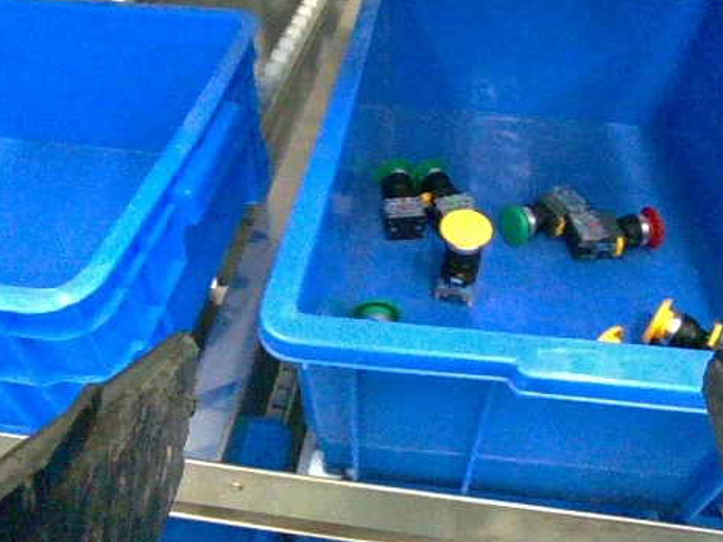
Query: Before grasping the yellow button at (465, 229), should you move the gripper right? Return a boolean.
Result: True
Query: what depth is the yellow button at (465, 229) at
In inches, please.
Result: Roughly 19.0 inches.
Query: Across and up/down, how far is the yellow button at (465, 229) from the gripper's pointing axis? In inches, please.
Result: Right by 1.9 inches / down by 7.0 inches.
